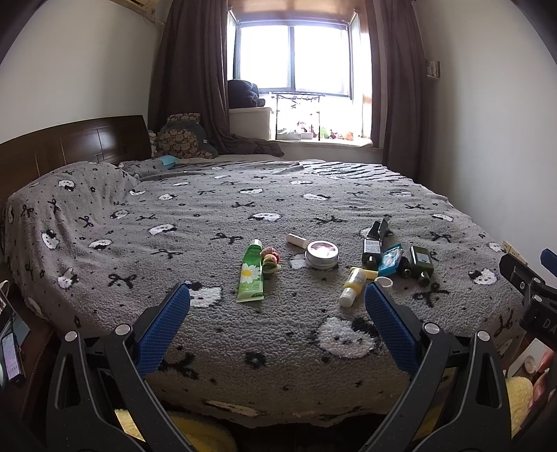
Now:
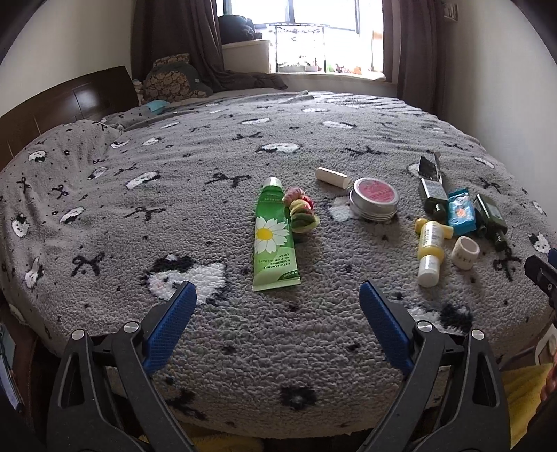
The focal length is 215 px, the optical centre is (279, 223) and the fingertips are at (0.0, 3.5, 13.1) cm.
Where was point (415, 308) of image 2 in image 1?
[333, 317]
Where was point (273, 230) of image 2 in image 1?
[252, 271]
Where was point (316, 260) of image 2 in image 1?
[275, 289]
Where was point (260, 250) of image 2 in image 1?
[243, 281]
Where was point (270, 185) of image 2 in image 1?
[254, 244]
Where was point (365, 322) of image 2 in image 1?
[299, 321]
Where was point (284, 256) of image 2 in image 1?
[256, 285]
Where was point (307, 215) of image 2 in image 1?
[272, 263]
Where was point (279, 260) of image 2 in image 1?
[253, 287]
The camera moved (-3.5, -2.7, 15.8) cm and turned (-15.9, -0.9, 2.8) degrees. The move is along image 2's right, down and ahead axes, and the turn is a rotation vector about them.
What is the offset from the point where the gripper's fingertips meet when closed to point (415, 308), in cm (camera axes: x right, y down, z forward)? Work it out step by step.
Same point in image 1: (333, 317)
Lens distortion: too large to triangulate
Depth ≈ 15.8 cm
Right of the camera ≈ 12.5 cm
Down from the camera ≈ 7.8 cm
Offset = (right, down, depth) - fingertips = (12.5, 7.8, 15.8) - (0.0, 3.5, 13.1) = (12.5, 4.3, 2.7) cm
Is that point where the fingertips would close? no
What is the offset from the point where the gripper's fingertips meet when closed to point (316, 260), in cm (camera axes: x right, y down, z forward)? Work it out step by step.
Same point in image 1: (275, 289)
Lens distortion: small
Corrected for the turn = (275, 289) rotated by (15.9, 0.9, -2.8) degrees = (280, 227)
Disparity in x = 280 - 316 = -36 px
Pixels from centre = 280 - 279 = 1 px
Depth = (focal length × move right - pixels from centre × move ahead) / disparity = (215 × (-3.5) - 1 × 15.8) / (-36) = (-752.5 - 15.8) / (-36) = -768.3 / (-36) = 21.3 cm
Right of the camera = (x - centre x) × depth / focal length = (316 - 279) × 21.3 / 215 = 3.7 cm
Down from the camera = (y - centre y) × depth / focal length = (260 - 223) × 21.3 / 215 = 3.7 cm
Offset = (right, down, depth) - fingertips = (3.7, 3.7, 21.3) - (0.0, 3.5, 13.1) = (3.7, 0.2, 8.2) cm
Is that point where the fingertips would close? no
